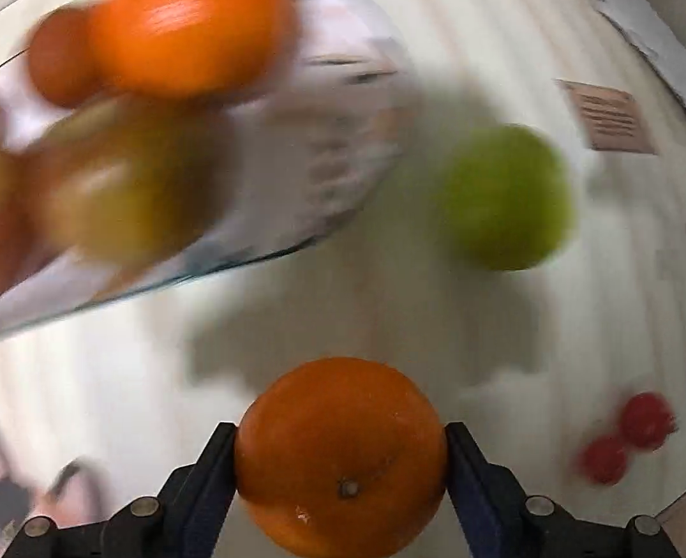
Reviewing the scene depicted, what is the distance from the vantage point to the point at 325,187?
149mm

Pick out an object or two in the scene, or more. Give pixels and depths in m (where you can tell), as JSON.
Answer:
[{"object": "glass plate", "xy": [336, 147]}, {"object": "green apple", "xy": [505, 198], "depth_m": 0.123}]

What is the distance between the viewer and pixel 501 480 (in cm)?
7.9

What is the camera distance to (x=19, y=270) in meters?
0.108

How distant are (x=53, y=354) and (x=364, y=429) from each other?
146mm

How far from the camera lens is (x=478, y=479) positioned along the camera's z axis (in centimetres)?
7.8

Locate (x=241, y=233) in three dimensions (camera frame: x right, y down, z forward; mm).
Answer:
(-37, -17, 142)

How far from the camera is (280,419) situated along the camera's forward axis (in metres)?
0.091

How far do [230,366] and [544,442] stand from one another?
145mm

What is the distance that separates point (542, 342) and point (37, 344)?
0.235 metres

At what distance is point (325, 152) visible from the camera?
5.92 inches

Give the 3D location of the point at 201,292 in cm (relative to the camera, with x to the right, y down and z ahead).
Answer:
(-5.7, 0.5, 15.1)

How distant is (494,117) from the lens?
17.7 cm

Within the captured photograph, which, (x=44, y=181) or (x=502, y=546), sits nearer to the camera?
(x=502, y=546)

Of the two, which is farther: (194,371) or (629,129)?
(629,129)

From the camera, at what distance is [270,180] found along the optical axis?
0.488 ft

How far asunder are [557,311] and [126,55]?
20.5 centimetres

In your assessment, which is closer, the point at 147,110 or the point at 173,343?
the point at 147,110
